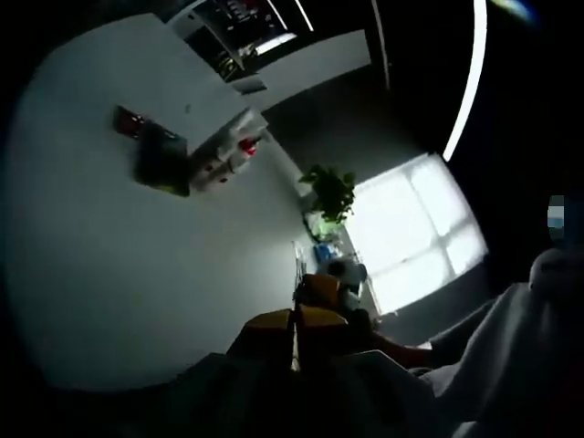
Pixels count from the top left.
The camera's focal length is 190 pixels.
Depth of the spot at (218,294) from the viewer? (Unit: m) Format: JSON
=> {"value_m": 0.294}
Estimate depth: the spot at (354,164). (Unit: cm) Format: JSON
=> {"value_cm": 274.4}
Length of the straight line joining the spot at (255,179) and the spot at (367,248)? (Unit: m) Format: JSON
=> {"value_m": 2.161}
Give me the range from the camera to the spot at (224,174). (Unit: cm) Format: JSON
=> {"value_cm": 35.7}
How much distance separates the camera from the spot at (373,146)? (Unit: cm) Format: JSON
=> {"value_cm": 269.6}
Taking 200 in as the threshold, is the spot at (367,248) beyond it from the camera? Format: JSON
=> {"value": false}
